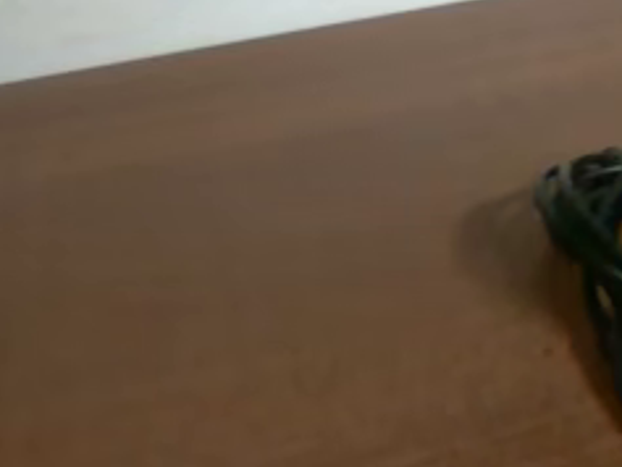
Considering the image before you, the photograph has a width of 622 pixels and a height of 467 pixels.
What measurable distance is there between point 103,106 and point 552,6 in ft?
1.072

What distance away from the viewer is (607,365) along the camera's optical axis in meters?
0.333

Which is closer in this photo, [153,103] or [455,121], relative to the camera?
[455,121]

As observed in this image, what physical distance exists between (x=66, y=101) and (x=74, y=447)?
0.307 m

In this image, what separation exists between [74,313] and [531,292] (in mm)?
201

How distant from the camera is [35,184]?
48.2cm

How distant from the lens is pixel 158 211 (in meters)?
0.449

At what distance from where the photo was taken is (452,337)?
1.154 feet

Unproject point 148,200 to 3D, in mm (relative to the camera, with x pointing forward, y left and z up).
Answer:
(457, 88, 18)

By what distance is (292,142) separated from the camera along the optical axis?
491 mm

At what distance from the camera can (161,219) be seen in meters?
0.442

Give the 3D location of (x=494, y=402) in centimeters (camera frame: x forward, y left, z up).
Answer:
(32.4, -6.7, -6.1)

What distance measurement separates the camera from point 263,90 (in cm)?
54.8

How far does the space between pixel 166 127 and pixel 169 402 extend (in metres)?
0.228

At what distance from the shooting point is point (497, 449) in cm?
30.6

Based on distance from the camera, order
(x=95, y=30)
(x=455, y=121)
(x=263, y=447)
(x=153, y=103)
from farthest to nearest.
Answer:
1. (x=95, y=30)
2. (x=153, y=103)
3. (x=455, y=121)
4. (x=263, y=447)

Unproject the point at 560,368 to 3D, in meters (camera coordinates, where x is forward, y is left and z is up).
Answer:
(0.333, -0.094, -0.051)

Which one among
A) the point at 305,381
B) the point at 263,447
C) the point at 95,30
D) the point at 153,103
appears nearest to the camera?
the point at 263,447

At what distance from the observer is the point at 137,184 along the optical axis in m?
0.470

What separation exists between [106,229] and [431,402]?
200 mm

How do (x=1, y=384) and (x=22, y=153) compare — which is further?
(x=22, y=153)

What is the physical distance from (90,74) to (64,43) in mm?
29

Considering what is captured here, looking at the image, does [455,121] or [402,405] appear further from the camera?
[455,121]
